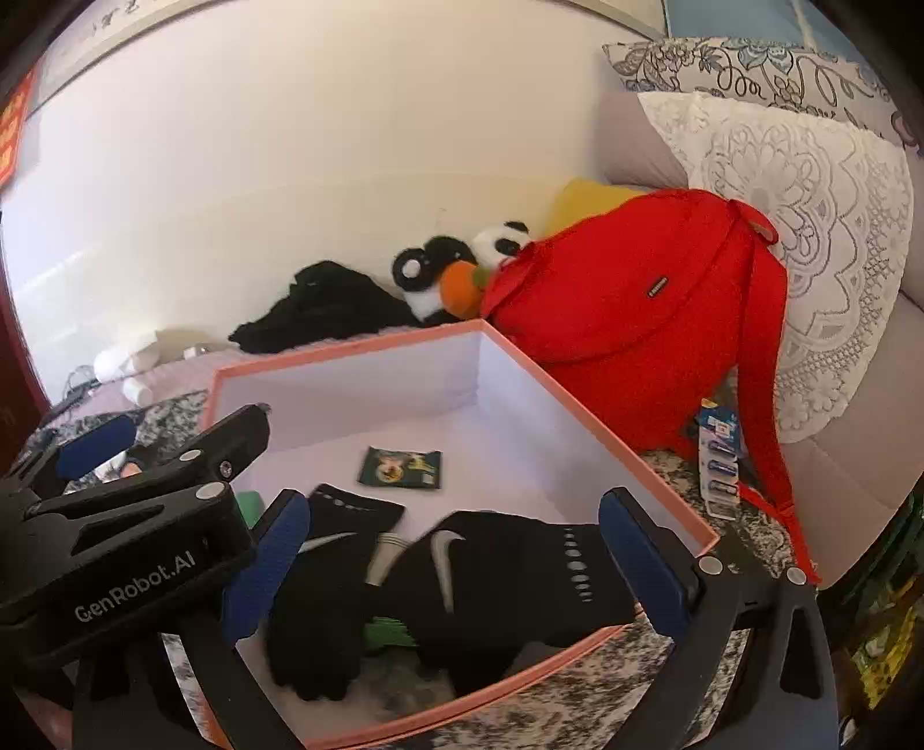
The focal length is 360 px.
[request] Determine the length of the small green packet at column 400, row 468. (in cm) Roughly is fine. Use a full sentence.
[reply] The real-world length of the small green packet at column 400, row 468 comes to approximately 9 cm.
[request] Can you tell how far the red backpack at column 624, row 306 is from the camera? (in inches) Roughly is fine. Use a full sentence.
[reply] The camera is separated from the red backpack at column 624, row 306 by 16 in.
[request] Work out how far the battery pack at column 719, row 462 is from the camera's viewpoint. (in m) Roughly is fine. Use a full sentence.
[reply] The distance from the camera to the battery pack at column 719, row 462 is 0.38 m.
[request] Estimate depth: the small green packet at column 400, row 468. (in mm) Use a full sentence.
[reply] In camera coordinates, the small green packet at column 400, row 468 has a depth of 394 mm.
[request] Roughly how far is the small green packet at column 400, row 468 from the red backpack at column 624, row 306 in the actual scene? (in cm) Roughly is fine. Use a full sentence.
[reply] The distance separating the small green packet at column 400, row 468 and the red backpack at column 624, row 306 is roughly 34 cm.
